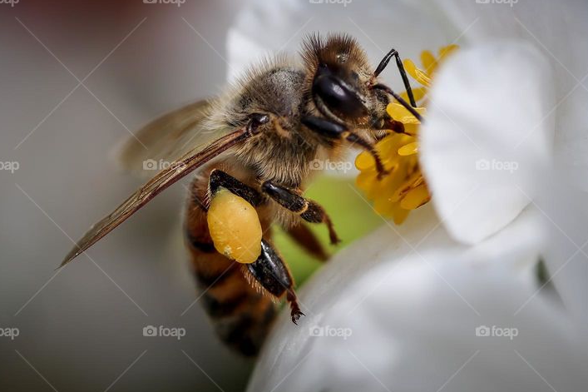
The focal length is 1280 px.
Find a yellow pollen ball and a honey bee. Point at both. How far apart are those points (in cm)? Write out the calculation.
Yellow pollen ball: pixel (234, 226), depth: about 4.8 cm
Honey bee: pixel (262, 171), depth: about 5.0 cm
Offset in the image plane: about 0.2 cm
Depth offset = 5.0 - 4.8 = 0.2 cm
Distance = sqrt(offset in the image plane^2 + depth offset^2) = sqrt(0.2^2 + 0.2^2) = 0.3 cm
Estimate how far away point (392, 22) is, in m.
0.055
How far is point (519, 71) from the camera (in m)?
0.045
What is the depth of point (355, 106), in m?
0.047
